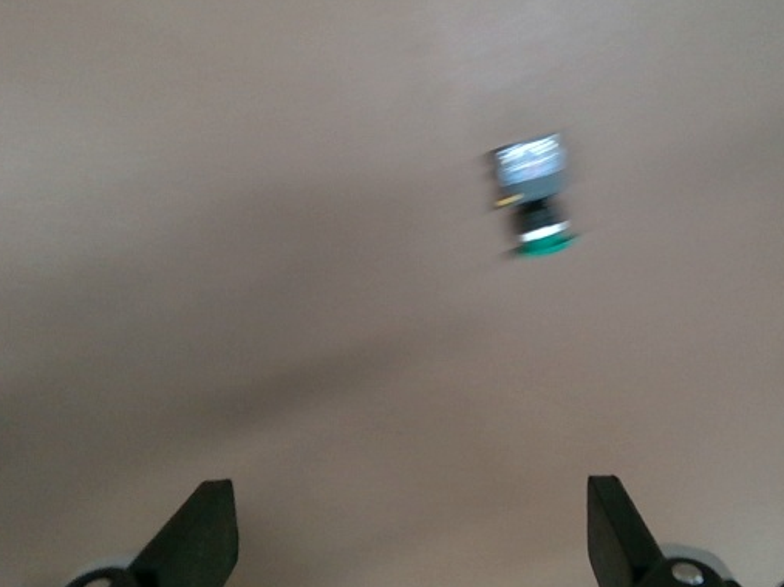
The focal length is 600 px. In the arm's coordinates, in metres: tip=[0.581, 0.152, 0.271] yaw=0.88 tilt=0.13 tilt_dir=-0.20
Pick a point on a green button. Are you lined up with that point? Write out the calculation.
Green button: at (534, 195)
Going straight down, the gripper lands at: (410, 266)
Gap right in the picture ≈ 0.084 m
Gap up in the picture ≈ 0.052 m
Picture right, in the arm's axes = (cos(yaw), sin(yaw)) = (cos(0.88), sin(0.88)) = (0.637, 0.771)
Picture up, in the arm's axes = (-sin(yaw), cos(yaw)) = (-0.771, 0.637)
Move = gap right × picture right + gap up × picture up = 0.084 × (0.637, 0.771) + 0.052 × (-0.771, 0.637) = (0.013, 0.098) m
Target = tip + move = (0.581, 0.152) + (0.013, 0.098) = (0.594, 0.250) m
Length of the move = √(0.013² + 0.098²) = 0.099 m
Lined up (within 0.02 m)? 0.099 ≥ 0.02, so no
